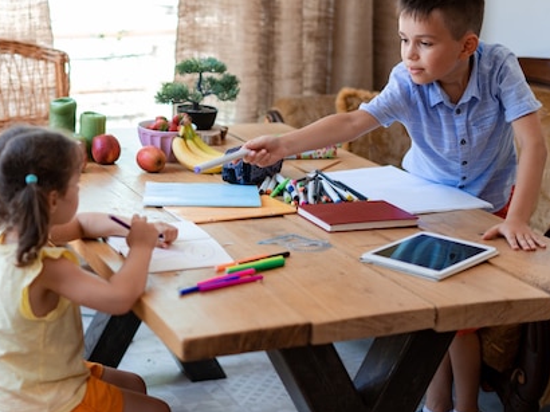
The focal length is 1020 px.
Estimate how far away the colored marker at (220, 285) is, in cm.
175.4
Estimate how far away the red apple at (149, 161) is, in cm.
253.5
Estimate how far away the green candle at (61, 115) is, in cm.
262.3
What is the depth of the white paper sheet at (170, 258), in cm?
194.1
